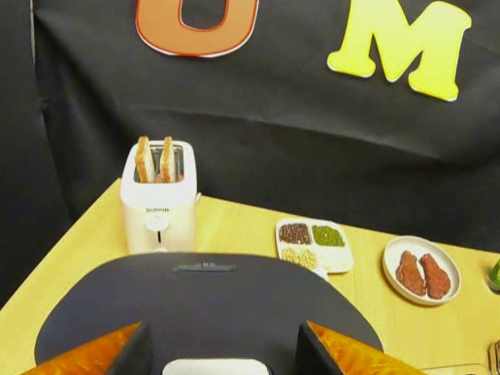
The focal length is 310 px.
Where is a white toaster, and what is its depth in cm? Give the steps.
Pixel: (158, 200)
Edge pixels: (121, 198), (196, 195)
Apparent size = sqrt((196 - 121)^2 + (198 - 195)^2) = 75 px
Physical size: about 11.1 cm
Distance from the camera = focal length * physical size / apparent size = 310 * 11.1 / 75 = 45.9 cm
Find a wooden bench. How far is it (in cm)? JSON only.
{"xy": [442, 331], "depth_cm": 43.3}
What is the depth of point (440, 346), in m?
0.405
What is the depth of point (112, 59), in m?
0.622
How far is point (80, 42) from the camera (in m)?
0.587
